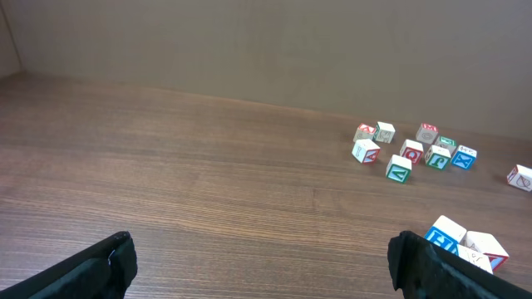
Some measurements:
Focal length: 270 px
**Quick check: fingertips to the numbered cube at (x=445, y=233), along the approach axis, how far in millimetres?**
161 millimetres.

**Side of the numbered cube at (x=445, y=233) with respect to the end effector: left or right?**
Right.

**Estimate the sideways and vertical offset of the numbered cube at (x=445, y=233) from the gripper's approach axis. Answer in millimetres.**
Right by 204 millimetres, down by 148 millimetres.

